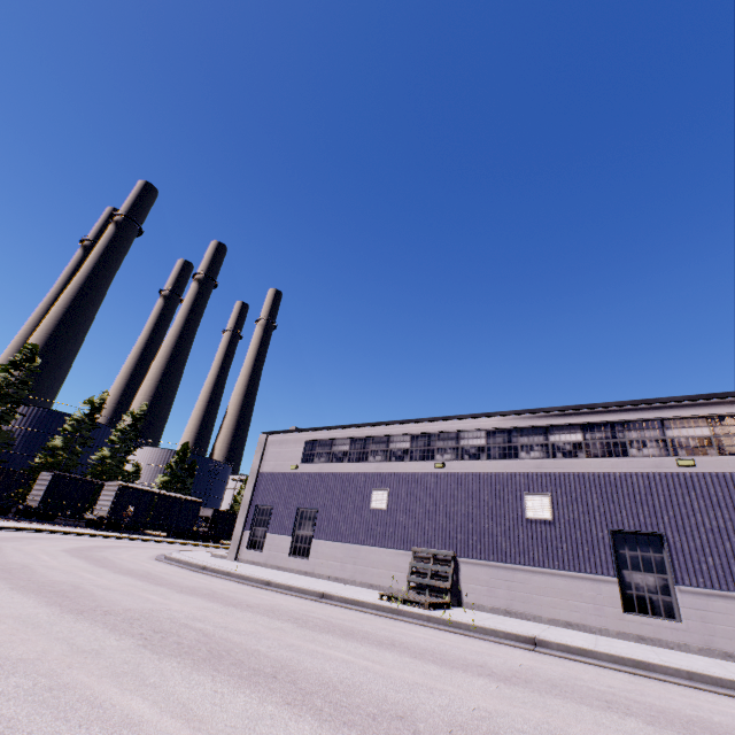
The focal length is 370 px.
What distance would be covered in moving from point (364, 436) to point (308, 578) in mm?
7422

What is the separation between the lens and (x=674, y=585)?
11461mm

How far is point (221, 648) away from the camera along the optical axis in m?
5.88

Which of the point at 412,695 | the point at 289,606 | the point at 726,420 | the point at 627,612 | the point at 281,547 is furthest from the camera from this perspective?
the point at 281,547

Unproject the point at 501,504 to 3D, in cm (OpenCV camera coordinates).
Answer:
(554, 568, 1522)

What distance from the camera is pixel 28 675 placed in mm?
3963

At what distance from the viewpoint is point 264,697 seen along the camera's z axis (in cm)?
427

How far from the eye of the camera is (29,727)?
3039 mm

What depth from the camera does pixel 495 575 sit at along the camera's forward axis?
1420cm

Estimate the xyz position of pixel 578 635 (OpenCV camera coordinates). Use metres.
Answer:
(6.40, 8.14, 11.16)

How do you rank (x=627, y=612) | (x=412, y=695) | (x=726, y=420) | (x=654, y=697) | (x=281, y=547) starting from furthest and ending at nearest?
(x=281, y=547)
(x=726, y=420)
(x=627, y=612)
(x=654, y=697)
(x=412, y=695)

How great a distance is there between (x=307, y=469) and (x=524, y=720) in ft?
59.4

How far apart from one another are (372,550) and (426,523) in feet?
9.94

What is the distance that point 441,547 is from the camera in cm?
1575

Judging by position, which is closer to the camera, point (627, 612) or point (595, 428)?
point (627, 612)

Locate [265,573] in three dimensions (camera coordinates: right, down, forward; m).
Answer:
(-4.67, 9.47, 16.89)

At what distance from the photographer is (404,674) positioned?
5.88m

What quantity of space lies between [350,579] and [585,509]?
10691mm

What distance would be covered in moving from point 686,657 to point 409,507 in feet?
32.9

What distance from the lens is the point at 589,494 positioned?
13.7 metres

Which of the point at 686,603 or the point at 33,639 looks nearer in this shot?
the point at 33,639

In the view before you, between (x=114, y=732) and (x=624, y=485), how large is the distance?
50.3 feet
